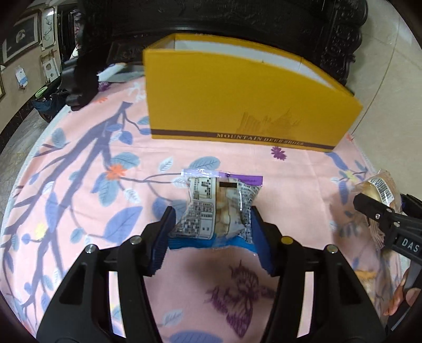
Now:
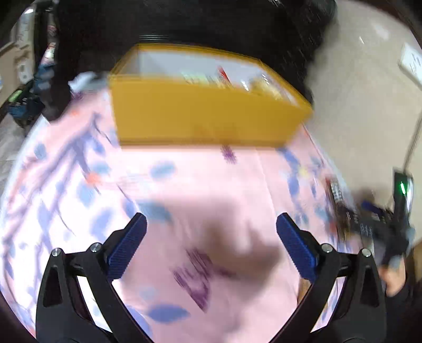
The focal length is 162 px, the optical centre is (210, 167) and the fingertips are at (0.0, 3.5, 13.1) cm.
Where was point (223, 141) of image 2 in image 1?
[270, 139]
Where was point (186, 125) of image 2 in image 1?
[229, 114]
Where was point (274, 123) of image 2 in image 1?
[329, 120]
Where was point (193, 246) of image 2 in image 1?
[238, 260]
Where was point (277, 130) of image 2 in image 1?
[330, 130]
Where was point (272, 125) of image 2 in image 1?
[326, 122]
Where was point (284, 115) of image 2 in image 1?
[338, 108]
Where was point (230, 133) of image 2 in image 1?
[278, 128]
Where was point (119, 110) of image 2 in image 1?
[153, 90]
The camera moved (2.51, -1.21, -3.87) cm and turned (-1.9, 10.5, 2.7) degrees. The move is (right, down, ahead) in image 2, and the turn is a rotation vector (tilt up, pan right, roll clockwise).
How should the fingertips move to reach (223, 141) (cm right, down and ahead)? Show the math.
In image 1: (270, 139)
Lens distortion: too large to triangulate
Estimated depth ≈ 27.1 cm
Right of the camera ≈ 2.2 cm
Down from the camera ≈ -4.5 cm
Offset = (right, down, depth) - fingertips = (2.2, -4.5, 27.1) - (0.0, 3.5, 13.1) = (2.2, -8.0, 14.0) cm
Between the fingers? no
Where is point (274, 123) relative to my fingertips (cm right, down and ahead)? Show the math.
In image 1: (329, 120)
Lens distortion: too large to triangulate
Estimated depth ≈ 25.4 cm
Right of the camera ≈ 11.0 cm
Down from the camera ≈ -7.6 cm
Offset = (right, down, depth) - fingertips = (11.0, -7.6, 25.4) - (0.0, 3.5, 13.1) = (11.0, -11.1, 12.3) cm
Between the fingers? no
